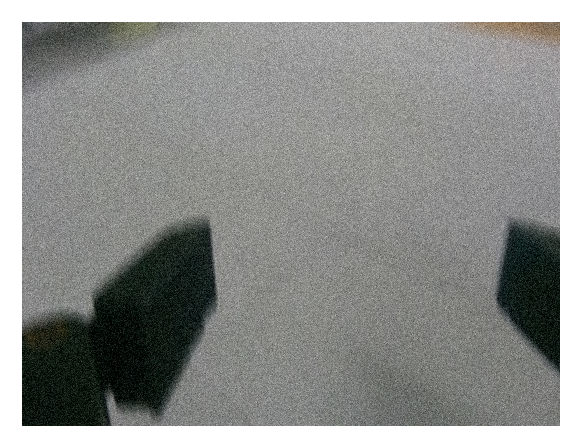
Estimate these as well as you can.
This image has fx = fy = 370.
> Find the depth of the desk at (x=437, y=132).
24.1 cm
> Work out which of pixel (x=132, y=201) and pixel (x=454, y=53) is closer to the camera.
pixel (x=132, y=201)
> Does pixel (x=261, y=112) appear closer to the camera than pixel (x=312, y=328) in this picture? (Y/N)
N
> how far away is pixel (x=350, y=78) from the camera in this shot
30.7 cm
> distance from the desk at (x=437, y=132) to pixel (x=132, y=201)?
20.2 cm
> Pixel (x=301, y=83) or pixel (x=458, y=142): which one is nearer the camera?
pixel (x=458, y=142)
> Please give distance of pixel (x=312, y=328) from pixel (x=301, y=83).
22.6 cm
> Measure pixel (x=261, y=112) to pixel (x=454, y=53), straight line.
18.7 cm
